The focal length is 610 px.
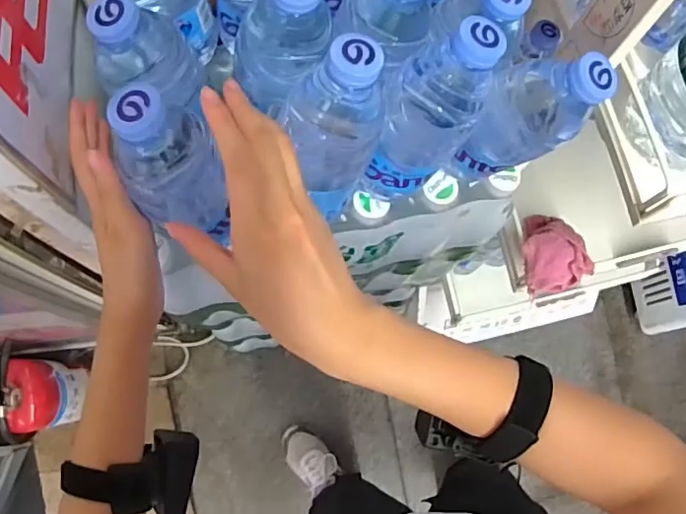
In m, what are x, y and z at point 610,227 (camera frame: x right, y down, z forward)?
(0.361, -0.038, 0.763)

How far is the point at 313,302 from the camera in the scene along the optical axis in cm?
32.1

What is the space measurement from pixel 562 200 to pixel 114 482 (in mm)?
641

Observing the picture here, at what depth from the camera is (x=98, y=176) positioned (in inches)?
14.07

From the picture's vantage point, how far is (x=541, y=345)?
150.2cm

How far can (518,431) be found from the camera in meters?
0.31

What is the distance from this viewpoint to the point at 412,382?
0.33 meters

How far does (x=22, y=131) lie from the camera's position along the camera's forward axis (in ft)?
1.06

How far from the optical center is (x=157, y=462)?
0.39 metres

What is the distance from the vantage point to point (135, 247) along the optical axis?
371mm

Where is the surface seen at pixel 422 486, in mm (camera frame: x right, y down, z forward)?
(192, 555, 1387)

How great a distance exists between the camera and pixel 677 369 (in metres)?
1.54

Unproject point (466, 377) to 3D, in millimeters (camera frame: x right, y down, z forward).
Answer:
(68, 67, 326)
